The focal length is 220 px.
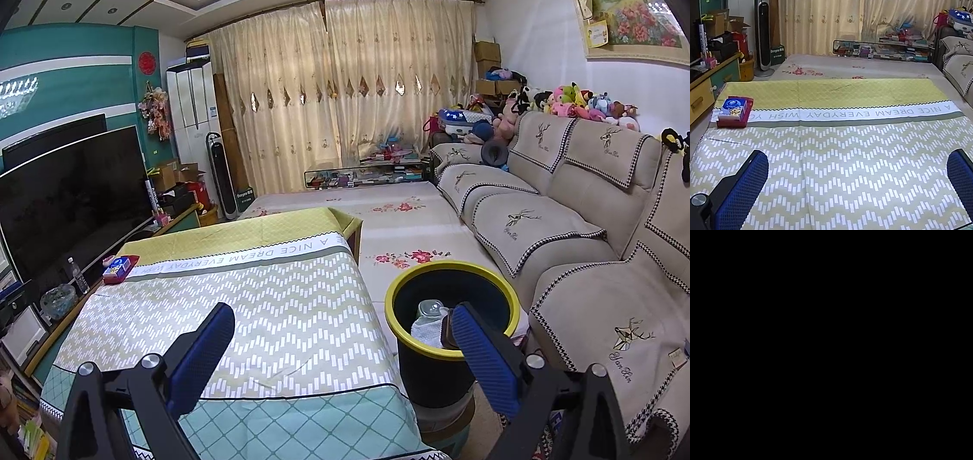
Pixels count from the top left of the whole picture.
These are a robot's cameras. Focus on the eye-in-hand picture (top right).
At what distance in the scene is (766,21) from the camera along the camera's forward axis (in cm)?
230.3

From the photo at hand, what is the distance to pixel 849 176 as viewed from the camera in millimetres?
351

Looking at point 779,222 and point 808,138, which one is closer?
point 779,222

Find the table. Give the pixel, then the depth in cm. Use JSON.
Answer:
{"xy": [842, 179], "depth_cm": 34.3}

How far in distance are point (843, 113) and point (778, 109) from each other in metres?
0.16

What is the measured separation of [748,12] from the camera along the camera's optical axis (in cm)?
229.7

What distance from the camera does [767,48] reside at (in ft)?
8.14

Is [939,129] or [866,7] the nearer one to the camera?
[939,129]

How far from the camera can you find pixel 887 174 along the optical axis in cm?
35.0

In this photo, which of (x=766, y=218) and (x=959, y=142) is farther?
(x=959, y=142)

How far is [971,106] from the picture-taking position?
1546mm

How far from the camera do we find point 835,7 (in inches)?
107.54

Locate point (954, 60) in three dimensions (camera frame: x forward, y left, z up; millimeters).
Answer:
(1884, -1207, 519)

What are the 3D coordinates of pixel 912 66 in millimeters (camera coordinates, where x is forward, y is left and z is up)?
(2364, -921, 545)

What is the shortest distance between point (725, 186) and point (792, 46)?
3.09 meters

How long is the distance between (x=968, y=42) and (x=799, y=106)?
86.95 inches

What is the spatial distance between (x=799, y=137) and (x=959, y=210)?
314mm

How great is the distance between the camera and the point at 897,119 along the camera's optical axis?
49.0 cm
